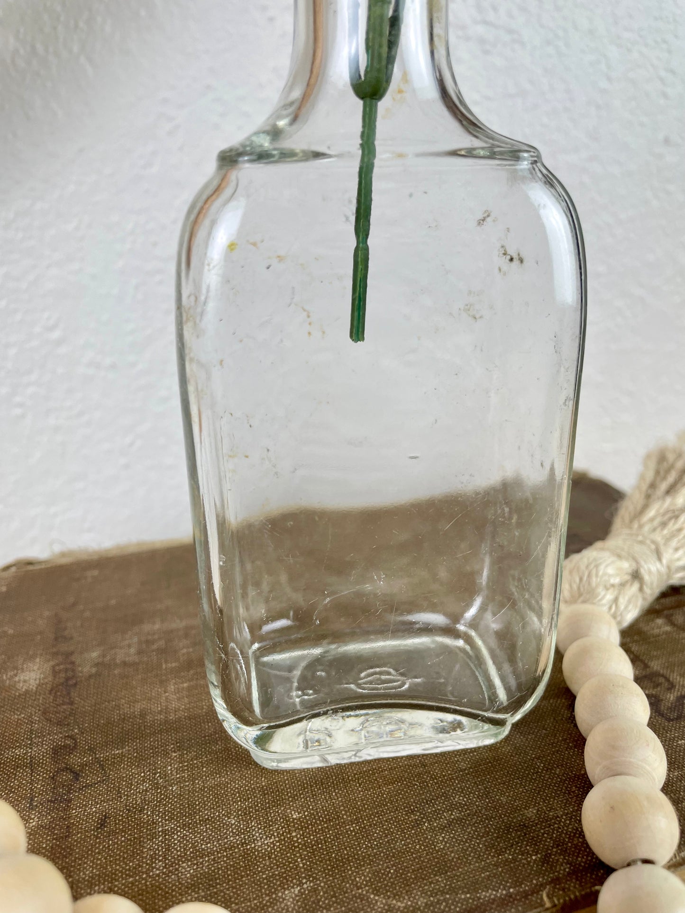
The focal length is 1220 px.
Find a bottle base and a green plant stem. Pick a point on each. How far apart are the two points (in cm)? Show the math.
Bottle base: at (360, 735), depth ≈ 25.5 cm
Green plant stem: at (362, 221), depth ≈ 23.8 cm
Gap across the image ≈ 10.5 cm
Depth gap = 25.5 - 23.8 = 1.7 cm
Distance = sqrt(gap across the image^2 + depth gap^2) = sqrt(10.5^2 + 1.7^2) = 10.6 cm
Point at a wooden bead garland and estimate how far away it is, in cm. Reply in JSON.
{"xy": [625, 751], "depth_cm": 24.2}
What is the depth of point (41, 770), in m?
0.258
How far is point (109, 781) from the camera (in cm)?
25.3
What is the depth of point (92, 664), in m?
0.297
